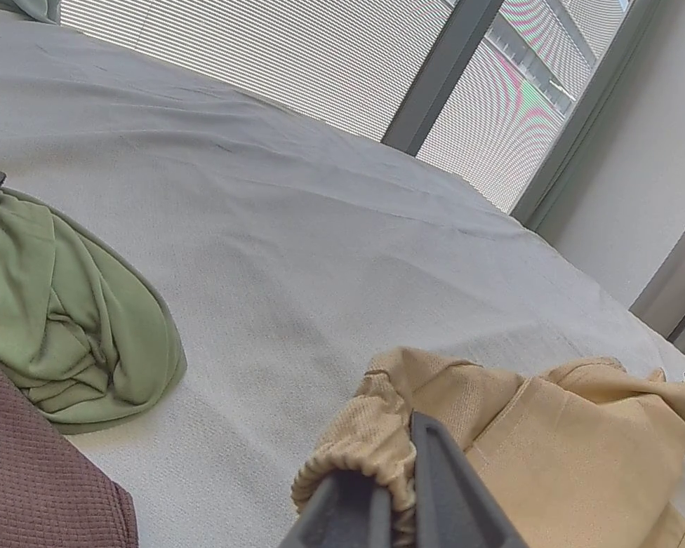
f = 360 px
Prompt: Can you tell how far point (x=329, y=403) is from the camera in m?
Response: 0.221 metres

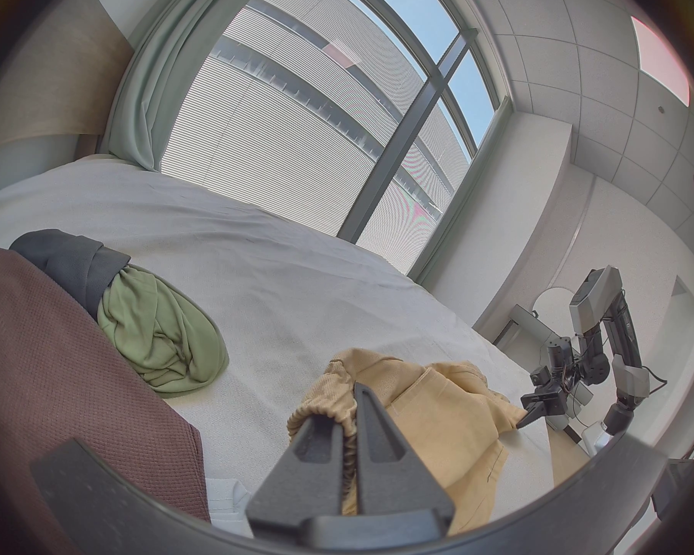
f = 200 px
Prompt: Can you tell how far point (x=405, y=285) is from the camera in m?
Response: 1.061 metres

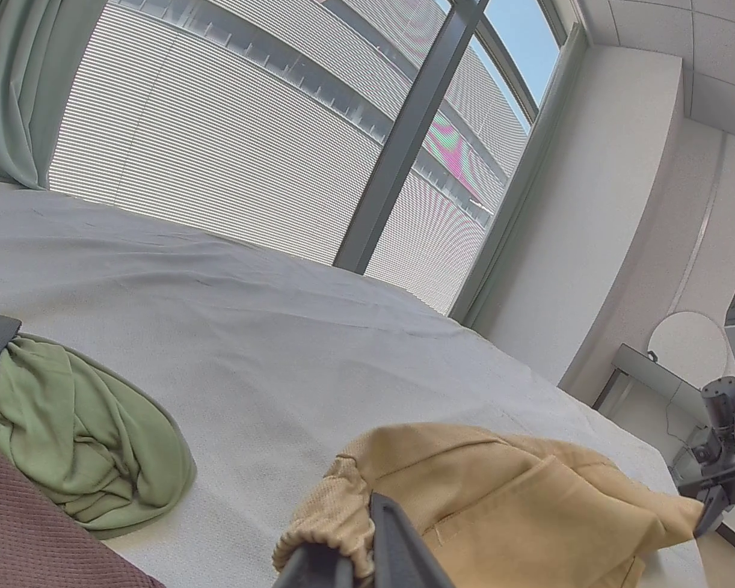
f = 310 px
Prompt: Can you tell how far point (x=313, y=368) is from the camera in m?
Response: 0.364 metres

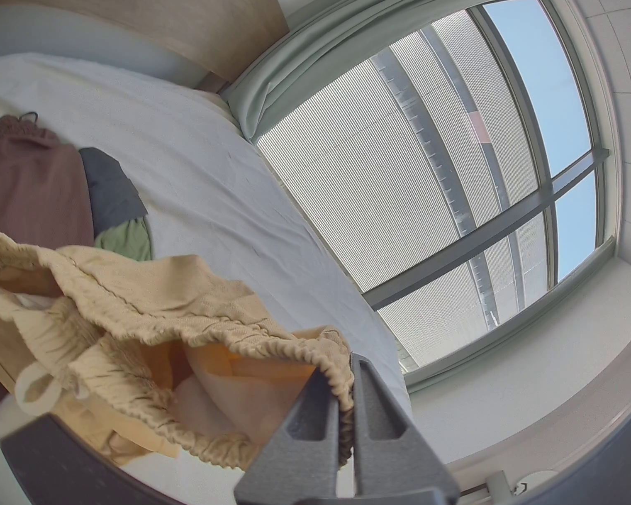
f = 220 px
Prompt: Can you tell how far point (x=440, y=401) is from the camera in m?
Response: 1.477 metres

